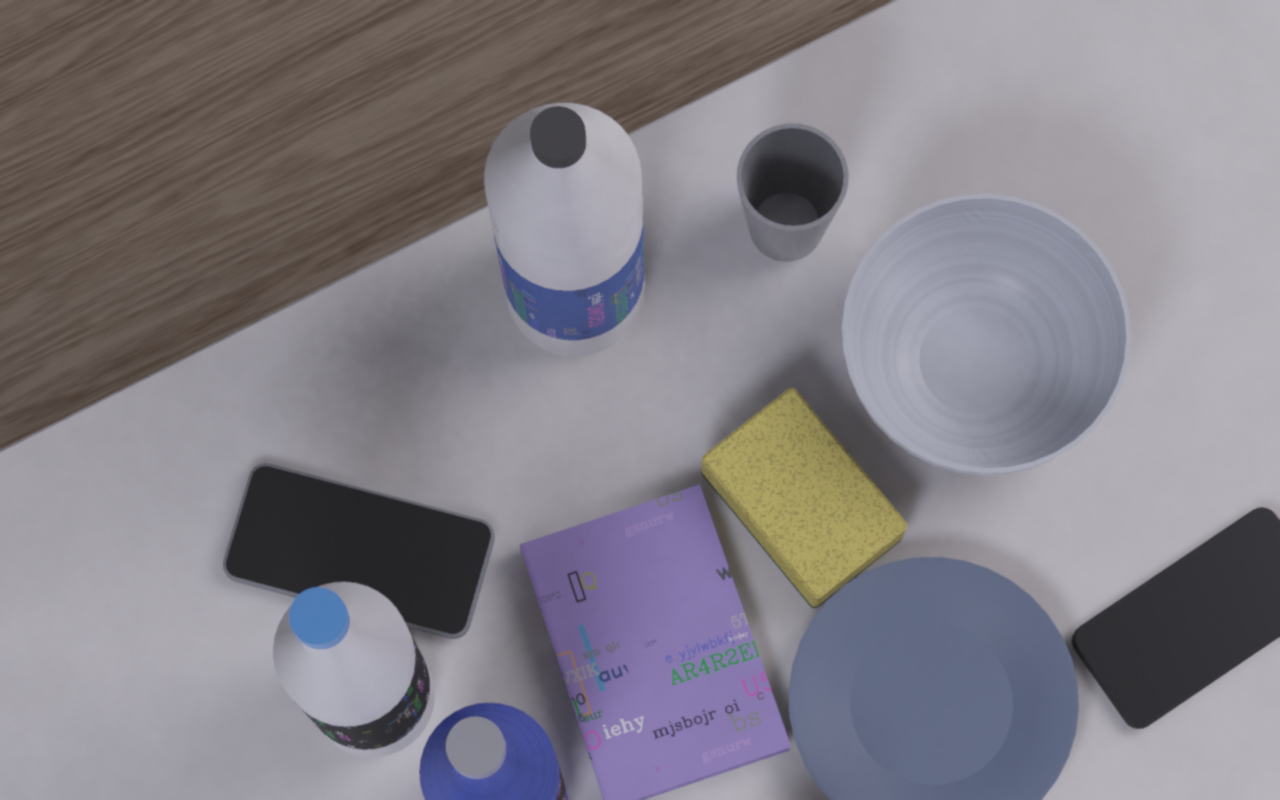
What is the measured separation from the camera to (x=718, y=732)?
182.8 cm

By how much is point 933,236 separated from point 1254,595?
11.66 inches

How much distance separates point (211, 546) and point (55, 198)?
101.3 centimetres

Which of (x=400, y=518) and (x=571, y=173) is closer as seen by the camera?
(x=571, y=173)

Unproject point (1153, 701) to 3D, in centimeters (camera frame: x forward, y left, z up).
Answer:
(184.0, -31.3, -18.4)

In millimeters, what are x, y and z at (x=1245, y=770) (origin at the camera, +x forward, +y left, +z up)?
(1838, -369, -226)

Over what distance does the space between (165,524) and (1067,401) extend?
22.27 inches

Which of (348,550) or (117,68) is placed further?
(117,68)

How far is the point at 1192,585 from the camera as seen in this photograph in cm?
185.7

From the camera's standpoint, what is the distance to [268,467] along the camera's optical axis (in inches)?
73.99

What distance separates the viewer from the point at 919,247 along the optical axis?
1.879 metres

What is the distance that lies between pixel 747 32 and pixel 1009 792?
1.180 meters

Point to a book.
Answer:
(654, 647)

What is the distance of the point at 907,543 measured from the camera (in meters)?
1.873

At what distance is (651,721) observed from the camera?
6.003 ft

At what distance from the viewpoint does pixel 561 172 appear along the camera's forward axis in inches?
64.06

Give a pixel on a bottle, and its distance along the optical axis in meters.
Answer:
(568, 227), 1.662 meters

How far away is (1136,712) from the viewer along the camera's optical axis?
183.9cm

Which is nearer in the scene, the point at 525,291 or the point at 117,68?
the point at 525,291
